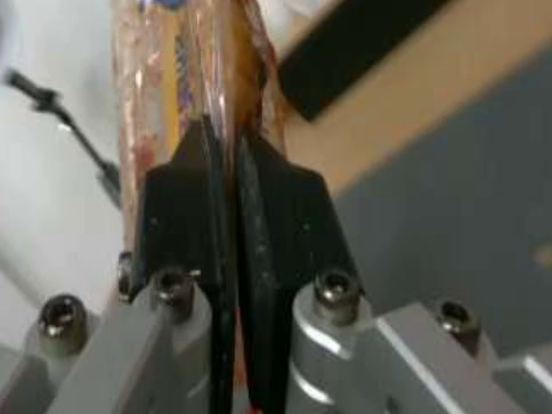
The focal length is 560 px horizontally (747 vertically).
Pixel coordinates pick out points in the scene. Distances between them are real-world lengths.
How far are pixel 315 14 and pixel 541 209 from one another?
33.1 centimetres

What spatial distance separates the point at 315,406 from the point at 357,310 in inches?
0.53

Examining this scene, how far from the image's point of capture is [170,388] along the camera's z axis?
0.09 metres

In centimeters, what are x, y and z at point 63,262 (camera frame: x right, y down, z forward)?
(-47.9, 9.7, 120.5)

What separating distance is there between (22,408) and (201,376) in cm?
2.8

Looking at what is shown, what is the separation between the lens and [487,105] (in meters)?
0.45

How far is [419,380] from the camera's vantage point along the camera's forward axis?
0.252 feet

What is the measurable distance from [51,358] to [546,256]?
312 millimetres

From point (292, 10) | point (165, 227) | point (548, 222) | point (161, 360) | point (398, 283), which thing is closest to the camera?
point (161, 360)

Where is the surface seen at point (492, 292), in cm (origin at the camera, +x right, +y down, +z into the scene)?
(12.2, 3.6, 35.2)

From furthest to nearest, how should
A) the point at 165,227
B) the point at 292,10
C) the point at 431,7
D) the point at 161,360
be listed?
the point at 292,10 → the point at 431,7 → the point at 165,227 → the point at 161,360

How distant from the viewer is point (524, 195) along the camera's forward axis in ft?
1.23

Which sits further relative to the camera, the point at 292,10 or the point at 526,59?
the point at 292,10

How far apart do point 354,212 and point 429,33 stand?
17.6 cm

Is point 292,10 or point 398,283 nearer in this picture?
point 398,283

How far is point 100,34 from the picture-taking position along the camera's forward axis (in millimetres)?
863

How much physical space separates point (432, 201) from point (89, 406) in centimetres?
39.6

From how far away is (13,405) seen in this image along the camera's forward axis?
2.91 inches

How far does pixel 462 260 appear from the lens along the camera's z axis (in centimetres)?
38.3

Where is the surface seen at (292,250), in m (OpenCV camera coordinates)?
(0.003, 0.006, 0.104)

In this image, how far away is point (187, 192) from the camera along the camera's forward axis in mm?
114

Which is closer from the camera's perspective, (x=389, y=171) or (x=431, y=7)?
(x=389, y=171)

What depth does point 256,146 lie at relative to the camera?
131 mm
